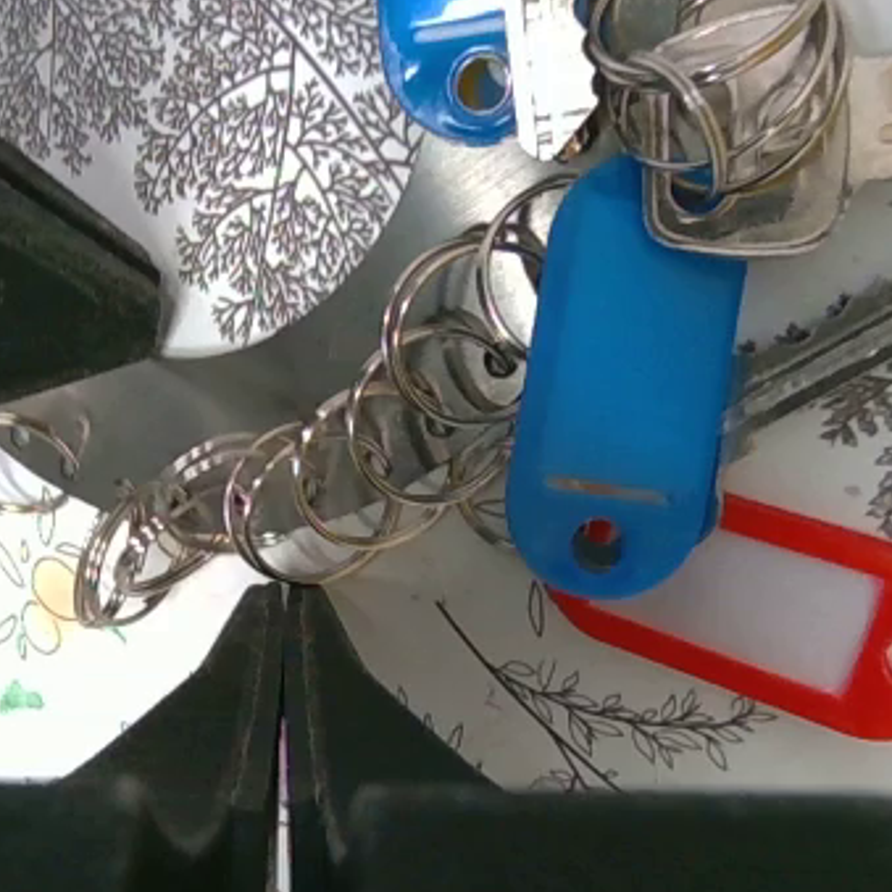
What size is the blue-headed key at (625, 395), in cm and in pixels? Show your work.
Actual span ≈ 4.0 cm
Edges: (600, 598), (646, 228)
Apparent span = √((646 - 600)² + (598 - 228)²) = 373 px
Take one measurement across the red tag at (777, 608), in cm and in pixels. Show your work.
Actual span ≈ 2.3 cm
Edges: (745, 696), (812, 519)
Apparent span = √((812 - 745)² + (696 - 519)²) = 189 px
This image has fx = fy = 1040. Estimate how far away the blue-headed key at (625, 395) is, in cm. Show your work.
Distance from the camera = focal length × actual span / apparent span = 1040 × 4.0 / 373 = 11.2 cm
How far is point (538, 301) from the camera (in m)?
0.114
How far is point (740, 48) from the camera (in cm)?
10.7
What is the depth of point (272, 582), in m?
0.151
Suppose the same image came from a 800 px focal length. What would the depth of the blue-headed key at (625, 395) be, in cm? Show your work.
Distance from the camera = focal length × actual span / apparent span = 800 × 4.0 / 373 = 8.6 cm
